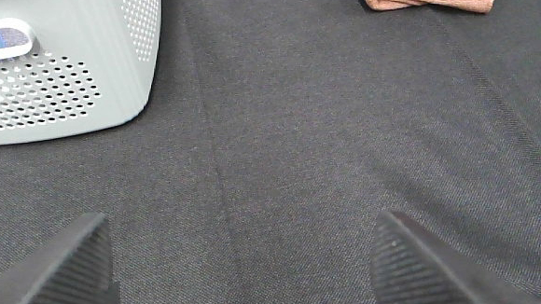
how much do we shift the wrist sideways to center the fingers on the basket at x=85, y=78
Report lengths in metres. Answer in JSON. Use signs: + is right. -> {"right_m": -0.137}
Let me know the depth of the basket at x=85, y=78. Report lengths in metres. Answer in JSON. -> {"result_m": 0.422}
